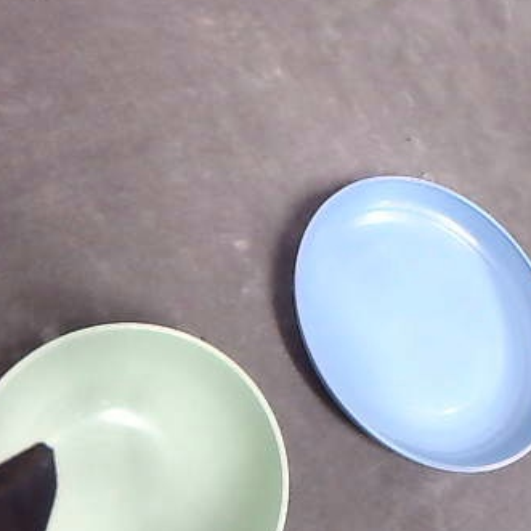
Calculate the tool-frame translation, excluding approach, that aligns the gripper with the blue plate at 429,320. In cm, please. right 6.6 cm, down 11.9 cm
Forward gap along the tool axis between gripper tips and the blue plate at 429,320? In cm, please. about 33.8 cm
